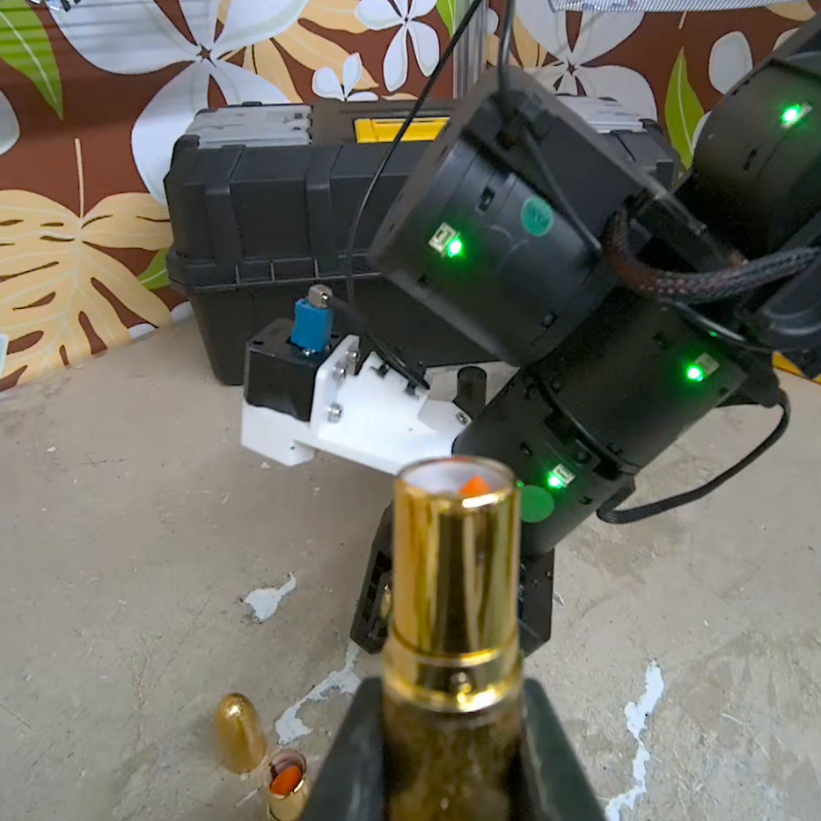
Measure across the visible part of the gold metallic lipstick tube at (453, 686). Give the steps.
True span: about 1.8 cm
Edge pixels: (384, 686), (521, 686)
Span in the image = 521 - 384 = 137 px
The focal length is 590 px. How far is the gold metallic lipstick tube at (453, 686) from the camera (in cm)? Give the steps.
Distance = focal length * true span / span in the image = 590 * 1.8 / 137 = 7.8 cm
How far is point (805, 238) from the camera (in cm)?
15.2
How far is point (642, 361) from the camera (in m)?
0.187
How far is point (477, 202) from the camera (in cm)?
16.0
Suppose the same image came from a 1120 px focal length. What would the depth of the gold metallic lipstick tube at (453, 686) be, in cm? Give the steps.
Distance = focal length * true span / span in the image = 1120 * 1.8 / 137 = 14.7 cm
